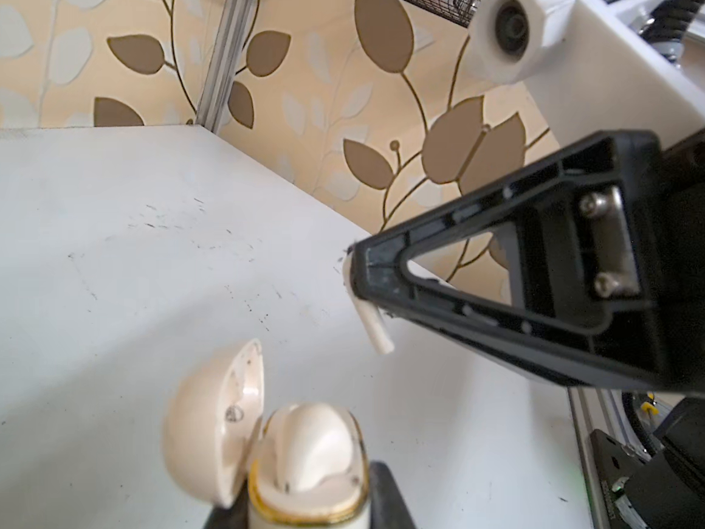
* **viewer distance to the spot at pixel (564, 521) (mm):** 351
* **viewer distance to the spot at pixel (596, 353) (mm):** 129
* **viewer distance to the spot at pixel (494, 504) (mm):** 329
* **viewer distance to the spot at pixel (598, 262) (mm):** 136
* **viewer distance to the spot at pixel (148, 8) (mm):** 544
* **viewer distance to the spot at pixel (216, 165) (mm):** 606
